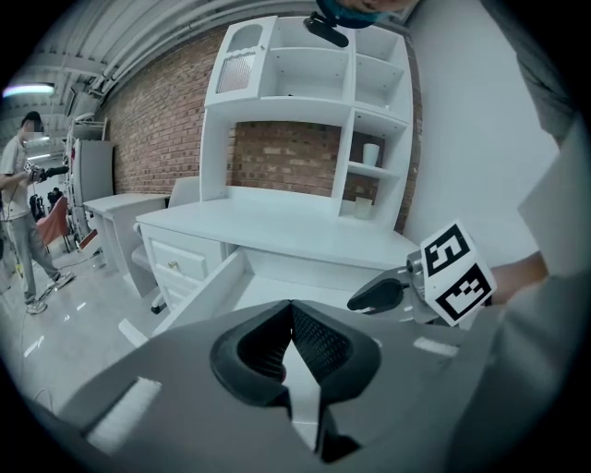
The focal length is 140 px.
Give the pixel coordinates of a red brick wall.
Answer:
[166, 128]

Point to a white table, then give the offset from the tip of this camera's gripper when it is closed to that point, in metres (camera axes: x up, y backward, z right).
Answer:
(276, 227), offset (0.073, -0.289, -0.059)

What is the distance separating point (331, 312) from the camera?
82 mm

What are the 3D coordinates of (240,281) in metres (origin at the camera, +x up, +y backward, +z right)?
(-0.126, -0.350, -0.144)

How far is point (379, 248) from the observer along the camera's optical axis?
1.164 feet

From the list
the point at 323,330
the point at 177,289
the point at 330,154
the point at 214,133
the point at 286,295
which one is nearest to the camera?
the point at 323,330

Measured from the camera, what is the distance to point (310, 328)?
3.18 inches

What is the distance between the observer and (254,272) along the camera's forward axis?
1.265ft

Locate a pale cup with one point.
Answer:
[371,152]

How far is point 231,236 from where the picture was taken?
11.99 inches

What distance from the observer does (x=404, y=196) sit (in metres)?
0.810

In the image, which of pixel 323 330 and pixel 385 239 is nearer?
pixel 323 330

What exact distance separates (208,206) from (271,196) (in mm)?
372

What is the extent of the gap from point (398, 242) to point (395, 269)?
0.310 metres

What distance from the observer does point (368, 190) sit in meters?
0.827

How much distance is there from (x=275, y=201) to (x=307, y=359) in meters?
0.811

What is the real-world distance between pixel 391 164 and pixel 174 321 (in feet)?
3.067

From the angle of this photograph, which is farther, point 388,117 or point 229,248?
point 388,117

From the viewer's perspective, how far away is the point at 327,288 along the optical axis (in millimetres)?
372

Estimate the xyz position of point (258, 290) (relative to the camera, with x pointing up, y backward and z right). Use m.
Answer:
(-0.142, -0.333, -0.092)
